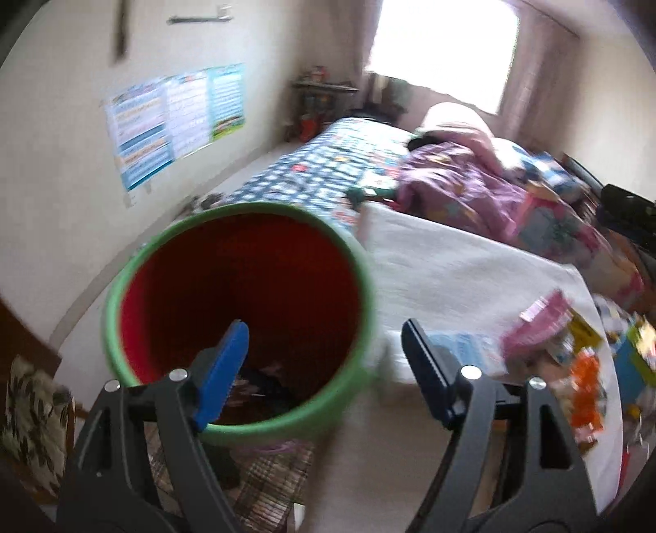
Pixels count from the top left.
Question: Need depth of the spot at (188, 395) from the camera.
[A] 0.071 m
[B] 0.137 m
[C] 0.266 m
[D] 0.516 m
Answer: [A]

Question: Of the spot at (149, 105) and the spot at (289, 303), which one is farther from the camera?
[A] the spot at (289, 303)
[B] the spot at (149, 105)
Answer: [B]

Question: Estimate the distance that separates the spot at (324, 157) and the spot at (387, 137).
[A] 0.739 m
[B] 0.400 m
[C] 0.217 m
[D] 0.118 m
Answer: [A]

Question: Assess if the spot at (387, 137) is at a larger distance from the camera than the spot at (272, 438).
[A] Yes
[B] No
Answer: [A]

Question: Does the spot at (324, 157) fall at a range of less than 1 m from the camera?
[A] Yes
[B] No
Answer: [B]

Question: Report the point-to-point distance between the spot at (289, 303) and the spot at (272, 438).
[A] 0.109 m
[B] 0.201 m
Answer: [B]

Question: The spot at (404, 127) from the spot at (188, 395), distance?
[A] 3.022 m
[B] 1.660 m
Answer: [A]

